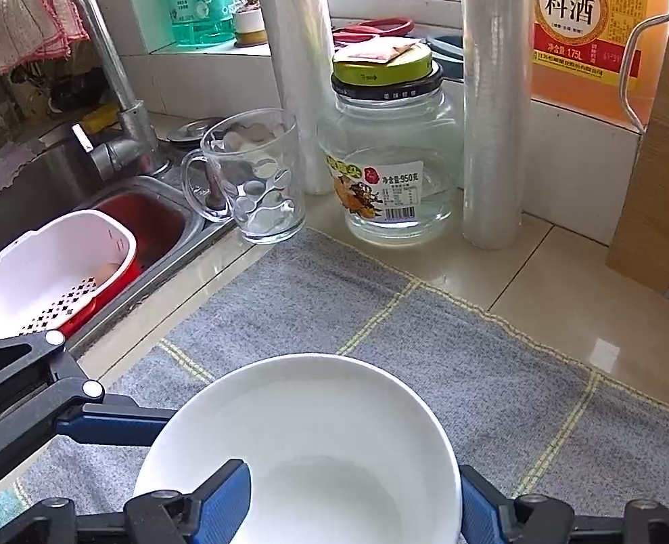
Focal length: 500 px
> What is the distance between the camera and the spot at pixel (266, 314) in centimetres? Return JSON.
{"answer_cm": 36.5}
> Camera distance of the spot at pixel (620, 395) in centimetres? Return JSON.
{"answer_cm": 26.9}
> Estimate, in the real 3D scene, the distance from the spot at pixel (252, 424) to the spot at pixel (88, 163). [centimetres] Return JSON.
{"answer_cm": 51.5}
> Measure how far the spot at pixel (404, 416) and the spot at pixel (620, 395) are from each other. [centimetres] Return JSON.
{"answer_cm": 20.9}
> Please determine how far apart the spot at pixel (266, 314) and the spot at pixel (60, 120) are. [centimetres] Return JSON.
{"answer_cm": 78.4}
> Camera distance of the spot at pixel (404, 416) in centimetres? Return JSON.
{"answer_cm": 13.6}
